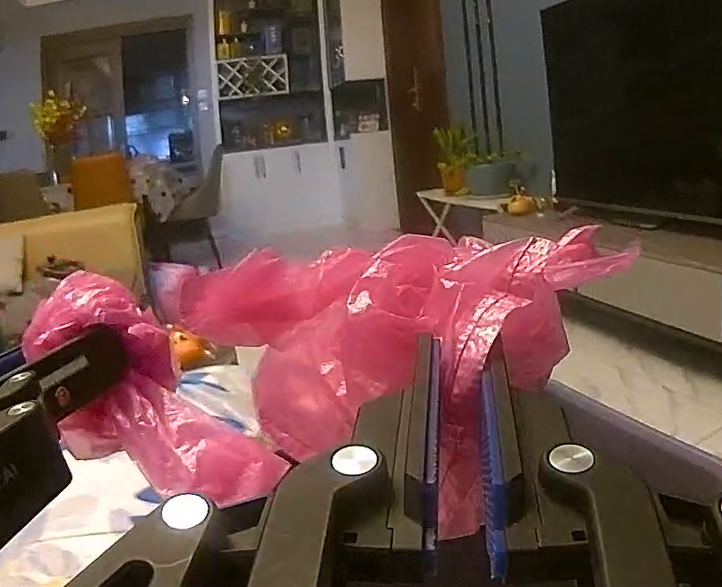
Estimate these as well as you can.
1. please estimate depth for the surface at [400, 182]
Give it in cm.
456.9 cm
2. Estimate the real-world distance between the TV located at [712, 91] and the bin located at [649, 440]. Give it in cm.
147.7 cm
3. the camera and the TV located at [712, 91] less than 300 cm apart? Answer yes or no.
yes
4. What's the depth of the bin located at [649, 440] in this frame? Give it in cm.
28.0 cm
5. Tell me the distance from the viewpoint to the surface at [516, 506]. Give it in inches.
3.0 in
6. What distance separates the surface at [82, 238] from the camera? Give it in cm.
203.6 cm
